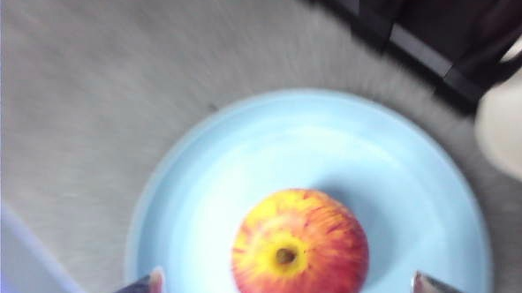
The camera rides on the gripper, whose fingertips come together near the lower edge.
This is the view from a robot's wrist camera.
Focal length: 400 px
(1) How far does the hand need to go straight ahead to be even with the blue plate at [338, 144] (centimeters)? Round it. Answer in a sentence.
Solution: The forward distance from the fingertips along the tool axis to the blue plate at [338, 144] is 12 cm.
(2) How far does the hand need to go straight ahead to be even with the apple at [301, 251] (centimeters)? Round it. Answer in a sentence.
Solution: The forward distance from the fingertips along the tool axis to the apple at [301, 251] is 4 cm.
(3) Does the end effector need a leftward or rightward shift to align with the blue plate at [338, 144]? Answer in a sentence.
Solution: To bring the tool in line with the blue plate at [338, 144], nudge it right.
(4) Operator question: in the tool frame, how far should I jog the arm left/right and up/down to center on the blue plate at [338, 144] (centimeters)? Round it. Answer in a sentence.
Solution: To center the blue plate at [338, 144] on the tool axis, the gripper moves 3 cm right and 2 cm up.
